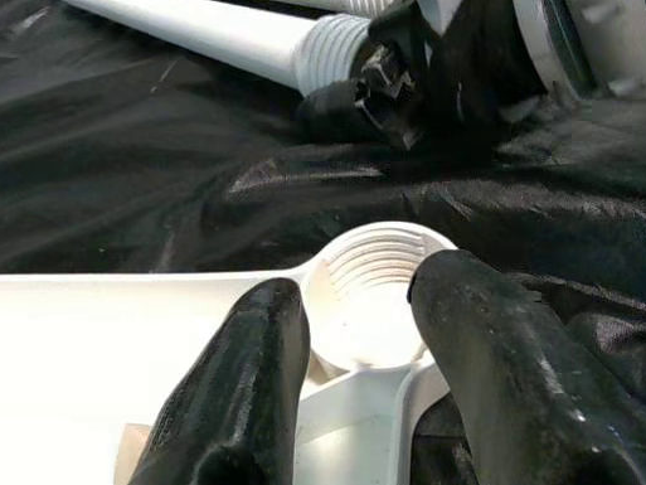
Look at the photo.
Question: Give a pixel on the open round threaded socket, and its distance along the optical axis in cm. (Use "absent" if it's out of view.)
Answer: (373, 297), 19.0 centimetres

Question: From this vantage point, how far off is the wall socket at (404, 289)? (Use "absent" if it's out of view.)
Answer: absent

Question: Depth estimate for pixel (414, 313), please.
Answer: Approximately 11.0 centimetres.

